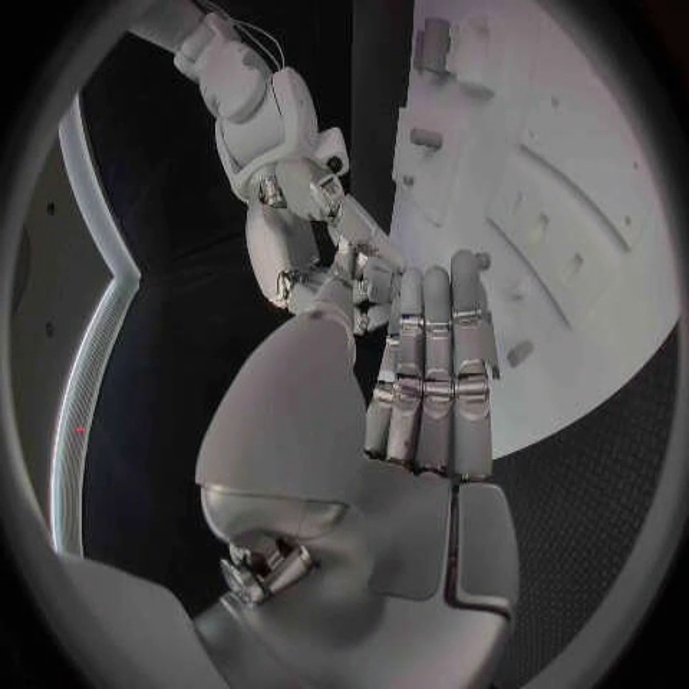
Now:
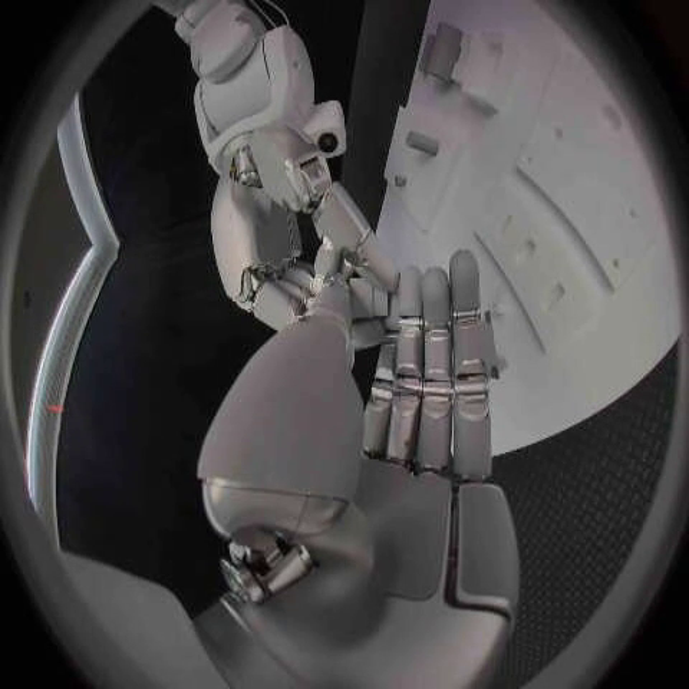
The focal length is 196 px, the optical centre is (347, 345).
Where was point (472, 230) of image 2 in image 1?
[484, 216]
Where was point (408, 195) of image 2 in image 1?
[418, 193]
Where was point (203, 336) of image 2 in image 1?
[231, 356]
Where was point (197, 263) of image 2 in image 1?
[220, 287]
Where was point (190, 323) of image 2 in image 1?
[217, 345]
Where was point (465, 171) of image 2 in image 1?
[470, 158]
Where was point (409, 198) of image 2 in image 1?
[419, 195]
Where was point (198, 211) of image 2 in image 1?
[217, 238]
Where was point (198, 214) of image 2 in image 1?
[218, 240]
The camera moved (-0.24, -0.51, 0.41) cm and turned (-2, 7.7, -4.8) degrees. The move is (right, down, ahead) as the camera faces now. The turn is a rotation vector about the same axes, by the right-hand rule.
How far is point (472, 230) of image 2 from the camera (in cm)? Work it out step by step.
Match in image 1: (484, 216)
Lens distortion: too large to triangulate
Depth ≈ 16.7 cm
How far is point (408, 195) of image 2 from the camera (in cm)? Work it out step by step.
Match in image 1: (418, 193)
Lens distortion: too large to triangulate
Depth ≈ 24.8 cm
